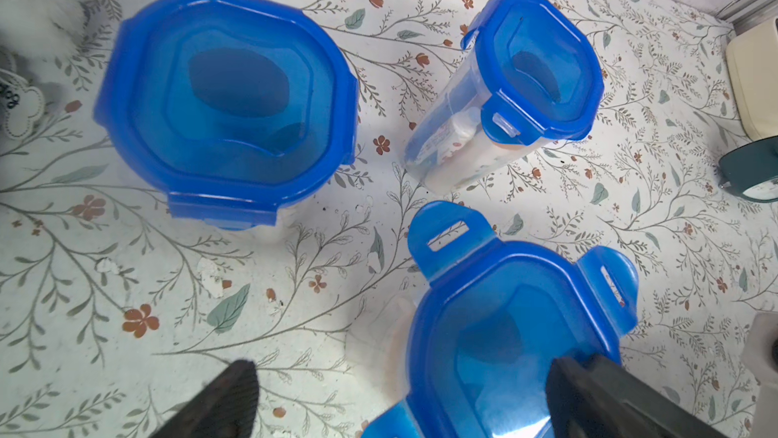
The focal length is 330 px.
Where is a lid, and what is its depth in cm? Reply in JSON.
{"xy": [206, 146], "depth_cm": 12.0}
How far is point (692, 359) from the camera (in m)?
0.362
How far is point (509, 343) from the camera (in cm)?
12.7
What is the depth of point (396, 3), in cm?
34.8
